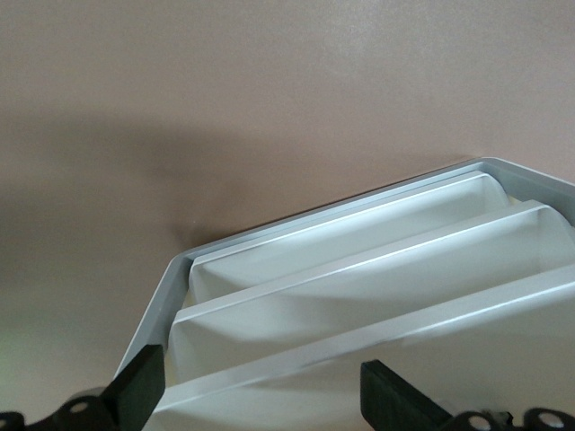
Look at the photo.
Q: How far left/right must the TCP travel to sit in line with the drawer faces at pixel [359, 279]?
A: 54 mm to the right
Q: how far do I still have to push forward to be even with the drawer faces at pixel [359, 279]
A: 57 mm
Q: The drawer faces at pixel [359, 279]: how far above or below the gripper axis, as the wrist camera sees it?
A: 19 mm up
